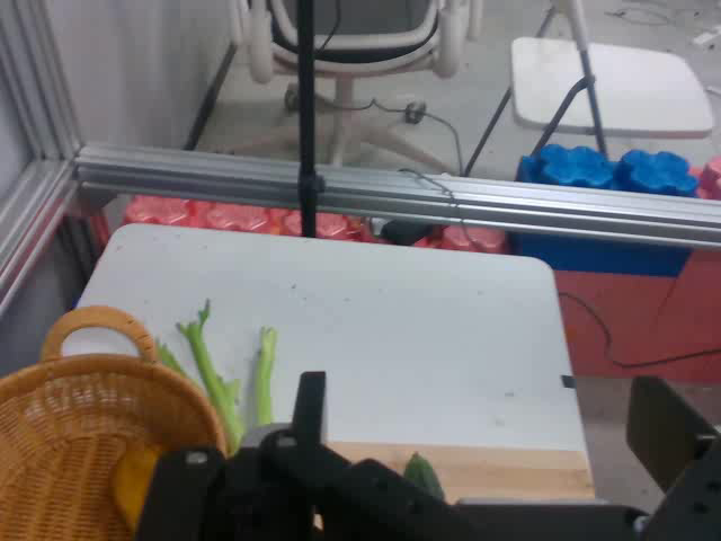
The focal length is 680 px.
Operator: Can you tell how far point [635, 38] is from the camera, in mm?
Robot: 2776 mm.
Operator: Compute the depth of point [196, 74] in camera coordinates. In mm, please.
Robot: 2052 mm.
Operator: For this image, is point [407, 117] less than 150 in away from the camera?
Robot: Yes.
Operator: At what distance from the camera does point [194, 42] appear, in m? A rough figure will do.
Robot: 2.01 m.
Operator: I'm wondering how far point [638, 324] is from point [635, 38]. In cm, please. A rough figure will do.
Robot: 179 cm.
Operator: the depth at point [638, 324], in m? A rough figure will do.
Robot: 1.42 m.
